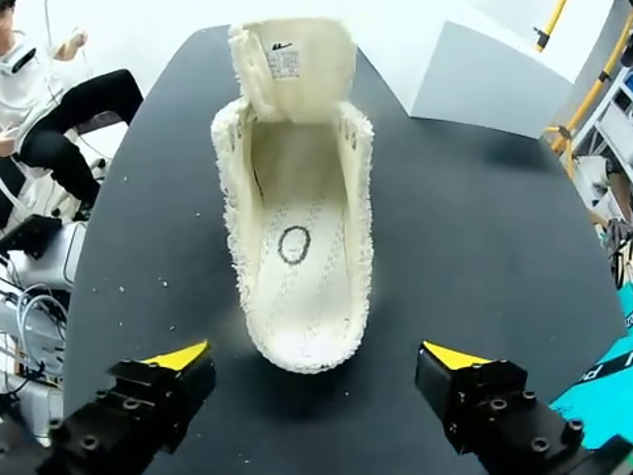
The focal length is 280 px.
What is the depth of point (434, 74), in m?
0.25
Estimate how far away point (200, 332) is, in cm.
17.4
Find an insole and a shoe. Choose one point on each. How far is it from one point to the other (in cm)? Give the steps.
Insole: at (303, 296), depth ≈ 17.8 cm
Shoe: at (291, 142), depth ≈ 22.3 cm
Gap in the image plane ≈ 12.2 cm
Depth gap = 22.3 − 17.8 = 4.5 cm
Total distance = √(gap in the image plane² + depth gap²) = √(12.2² + 4.5²) = 13.0 cm
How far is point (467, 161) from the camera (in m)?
0.28
